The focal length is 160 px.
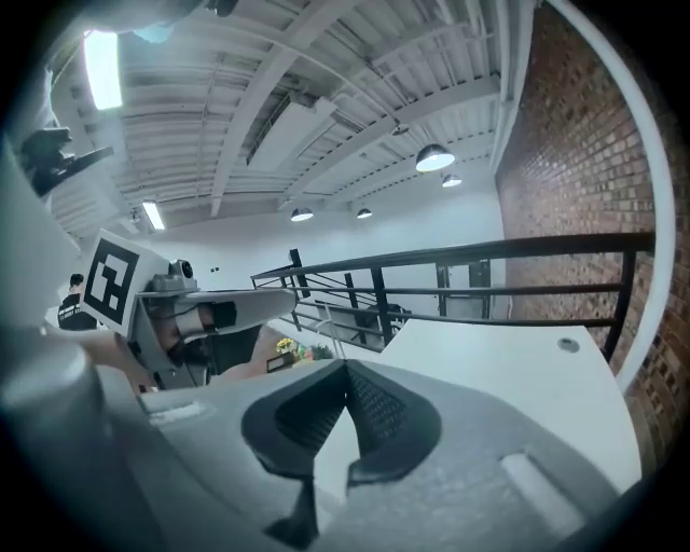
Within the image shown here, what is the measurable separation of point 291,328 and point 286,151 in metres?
2.771

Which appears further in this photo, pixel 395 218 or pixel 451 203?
pixel 395 218

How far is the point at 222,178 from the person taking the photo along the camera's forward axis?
85.40 inches

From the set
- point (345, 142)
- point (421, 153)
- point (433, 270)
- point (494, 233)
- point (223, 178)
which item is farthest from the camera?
point (433, 270)

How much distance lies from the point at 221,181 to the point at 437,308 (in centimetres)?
781.6

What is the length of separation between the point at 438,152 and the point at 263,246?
4676mm

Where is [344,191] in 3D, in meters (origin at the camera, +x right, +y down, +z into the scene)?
(-0.060, -2.989, 5.297)

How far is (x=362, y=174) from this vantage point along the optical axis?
4406 millimetres

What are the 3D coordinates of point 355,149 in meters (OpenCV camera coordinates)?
(0.165, -2.321, 2.515)

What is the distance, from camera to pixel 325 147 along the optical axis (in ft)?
8.687

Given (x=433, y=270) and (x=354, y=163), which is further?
(x=433, y=270)

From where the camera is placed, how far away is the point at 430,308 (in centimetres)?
631.9

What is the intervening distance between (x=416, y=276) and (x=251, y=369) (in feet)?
20.596

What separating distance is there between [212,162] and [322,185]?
129.73 inches

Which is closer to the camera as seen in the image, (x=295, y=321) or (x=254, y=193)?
(x=295, y=321)

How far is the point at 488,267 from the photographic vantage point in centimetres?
478.9

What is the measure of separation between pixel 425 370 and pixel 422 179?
6.493m

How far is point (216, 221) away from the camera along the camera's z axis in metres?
3.543

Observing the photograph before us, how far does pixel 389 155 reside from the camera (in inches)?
136.21

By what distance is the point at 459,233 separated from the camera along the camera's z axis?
4901 millimetres

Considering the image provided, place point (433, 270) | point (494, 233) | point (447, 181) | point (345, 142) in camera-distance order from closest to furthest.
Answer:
1. point (345, 142)
2. point (447, 181)
3. point (494, 233)
4. point (433, 270)

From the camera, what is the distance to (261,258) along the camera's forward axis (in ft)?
14.630

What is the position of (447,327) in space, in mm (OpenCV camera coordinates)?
(351, 173, 496)
